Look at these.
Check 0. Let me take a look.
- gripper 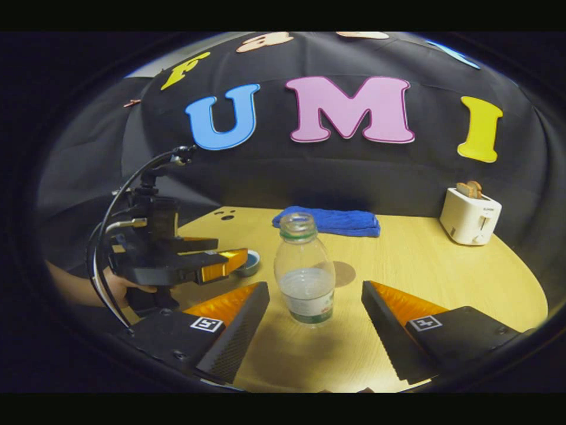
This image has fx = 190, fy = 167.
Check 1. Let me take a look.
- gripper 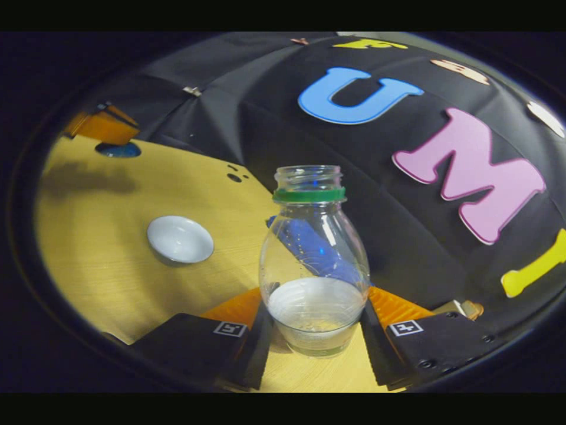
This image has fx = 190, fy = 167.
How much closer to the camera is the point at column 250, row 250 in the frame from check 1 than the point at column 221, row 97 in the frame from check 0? 8.0 inches.
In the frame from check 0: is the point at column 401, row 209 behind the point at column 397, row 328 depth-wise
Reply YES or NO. YES.
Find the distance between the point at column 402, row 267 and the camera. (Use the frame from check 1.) 15.7 inches.
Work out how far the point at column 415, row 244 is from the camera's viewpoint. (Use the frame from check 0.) 16.0 inches.
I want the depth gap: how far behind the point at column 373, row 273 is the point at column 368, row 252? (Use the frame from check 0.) 3.0 inches.
